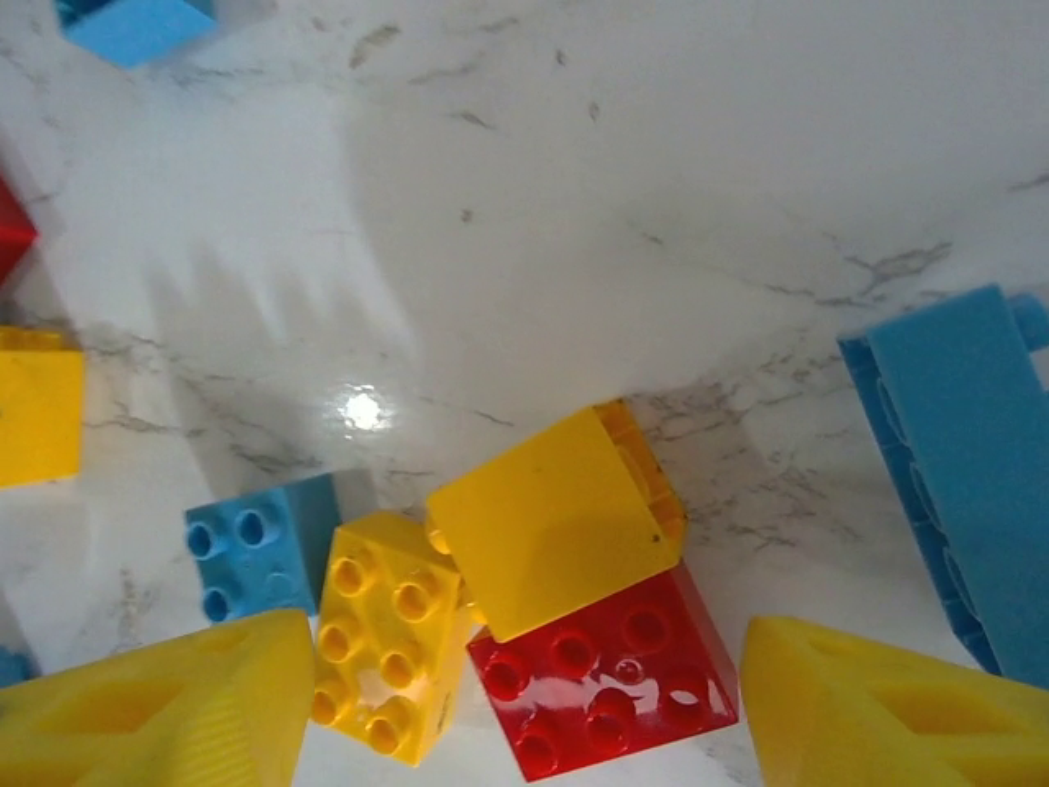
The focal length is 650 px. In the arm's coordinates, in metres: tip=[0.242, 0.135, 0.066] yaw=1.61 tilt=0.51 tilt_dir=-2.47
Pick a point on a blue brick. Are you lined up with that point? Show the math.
Blue brick: at (128, 33)
Going straight down, the gripper lands at: (572, 594)
Offset right in the picture ~ -0.119 m
Offset up in the picture ~ 0.126 m
Picture right, in the arm's axes = (cos(yaw), sin(yaw)) = (cos(1.61), sin(1.61)) = (-0.039, 0.999)
Picture up, in the arm's axes = (-sin(yaw), cos(yaw)) = (-0.999, -0.039)
Move = offset right * picture right + offset up * picture up = -0.119 * (-0.039, 0.999) + 0.126 * (-0.999, -0.039) = (-0.121, -0.124) m
Target = tip + move = (0.242, 0.135) + (-0.121, -0.124) = (0.121, 0.011) m
Distance to move = sqrt((-0.121)**2 + (-0.124)**2) = 0.173 m
Lined up (within 0.02 m)? 0.173 >= 0.02, so no
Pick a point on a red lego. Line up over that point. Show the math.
Red lego: at (628, 676)
Going straight down, the gripper lands at: (572, 594)
Offset right in the picture ~ 0.008 m
Offset up in the picture ~ -0.019 m
Picture right, in the arm's axes = (cos(yaw), sin(yaw)) = (cos(1.61), sin(1.61)) = (-0.039, 0.999)
Picture up, in the arm's axes = (-sin(yaw), cos(yaw)) = (-0.999, -0.039)
Move = offset right * picture right + offset up * picture up = 0.008 * (-0.039, 0.999) + (-0.019) * (-0.999, -0.039) = (0.019, 0.009) m
Target = tip + move = (0.242, 0.135) + (0.019, 0.009) = (0.261, 0.144) m
Distance to move = sqrt(0.019**2 + 0.009**2) = 0.021 m
Lined up to begin with (within 0.02 m)? 0.021 >= 0.02, so no
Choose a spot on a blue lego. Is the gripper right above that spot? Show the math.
Blue lego: at (944, 376)
Going straight down, the gripper lands at: (572, 594)
Offset right in the picture ~ 0.058 m
Offset up in the picture ~ 0.040 m
Picture right, in the arm's axes = (cos(yaw), sin(yaw)) = (cos(1.61), sin(1.61)) = (-0.039, 0.999)
Picture up, in the arm's axes = (-sin(yaw), cos(yaw)) = (-0.999, -0.039)
Move = offset right * picture right + offset up * picture up = 0.058 * (-0.039, 0.999) + 0.040 * (-0.999, -0.039) = (-0.042, 0.056) m
Target = tip + move = (0.242, 0.135) + (-0.042, 0.056) = (0.200, 0.191) m
Distance to move = sqrt((-0.042)**2 + 0.056**2) = 0.070 m
Lined up (within 0.02 m)? 0.070 >= 0.02, so no
